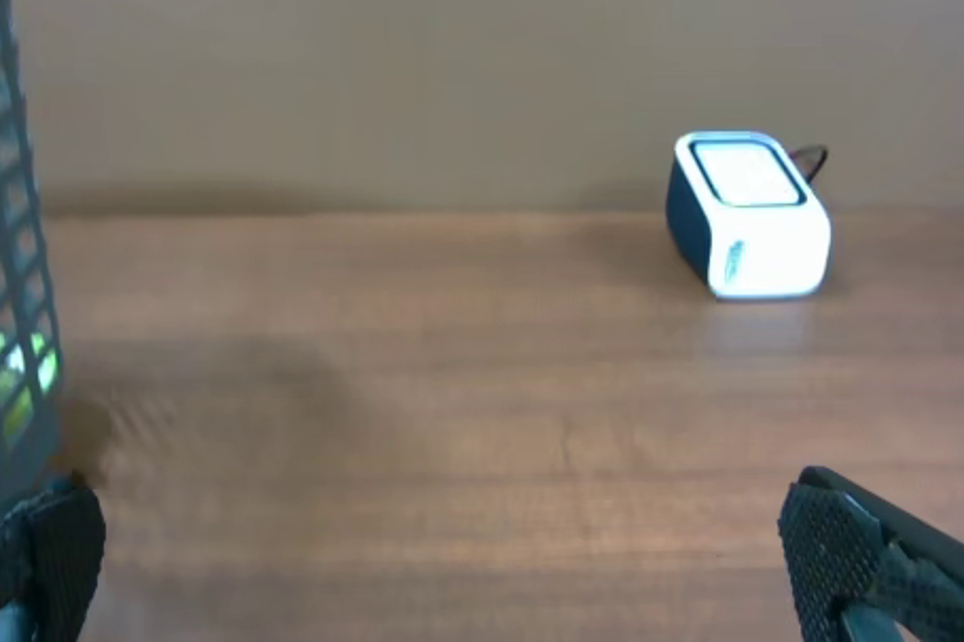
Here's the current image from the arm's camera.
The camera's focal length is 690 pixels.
(1) The scanner, left or right of the fingertips, and how much? [mm]
Solution: Right by 211 mm.
(2) how far forward must the claw go to be level with the scanner
[mm]
Solution: About 379 mm.
